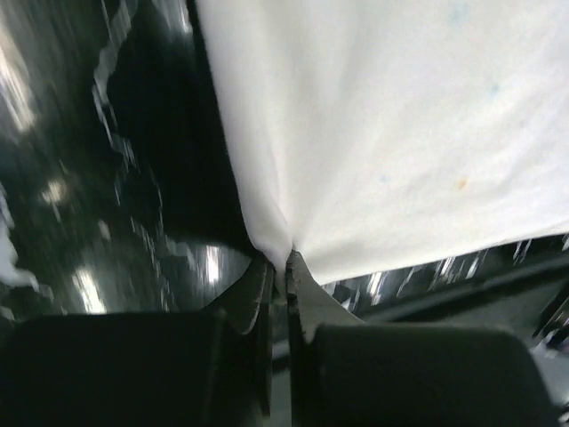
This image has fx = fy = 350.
Checking: how far is the surface at (x=84, y=221) from my camera right now?
=> 11.2 cm.
How far do you reckon the surface at (x=34, y=145) is from the surface at (x=195, y=149)?
=> 4.4 cm.
Which one's further back, the surface at (x=207, y=222) or the surface at (x=422, y=263)?
=> The surface at (x=422, y=263).
Identify the one closer to the camera: the surface at (x=245, y=222) or the surface at (x=34, y=145).
=> The surface at (x=34, y=145).
Estimate how far the surface at (x=207, y=222) lies from the surface at (x=245, y=222) in the physical scene.
=> 1.5 cm.
Report the depth value at the surface at (x=195, y=149).
=> 11.4 cm.
Depth estimate for the surface at (x=79, y=192), please.
=> 10.6 cm.
How long would a straight line from the surface at (x=79, y=192) to the surface at (x=422, y=263) be?
=> 17.1 cm.
